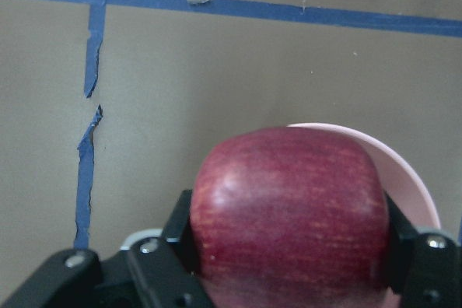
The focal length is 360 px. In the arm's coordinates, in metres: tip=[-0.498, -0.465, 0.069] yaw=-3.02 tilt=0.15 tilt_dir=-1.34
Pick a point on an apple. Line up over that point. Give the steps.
Apple: pixel (289, 218)
Spot straight below the gripper: (281, 208)
Gap right in the picture: about 0.001 m
Gap up in the picture: about 0.010 m, after correcting for the viewing angle (in raw pixels, the point is below the landing spot)
Picture right, in the arm's axes = (cos(yaw), sin(yaw)) = (cos(-3.02), sin(-3.02)) = (-0.993, -0.121)
Picture up, in the arm's axes = (-sin(yaw), cos(yaw)) = (0.121, -0.993)
Move = gap right * picture right + gap up * picture up = 0.001 * (-0.993, -0.121) + 0.010 * (0.121, -0.993) = (0.000, -0.010) m
New position = tip + move = (-0.498, -0.465) + (0.000, -0.010) = (-0.498, -0.475) m
Distance to move = sqrt(0.000^2 + (-0.010)^2) = 0.010 m
Lined up before the move (within 0.02 m)? 0.010 < 0.02, so yes
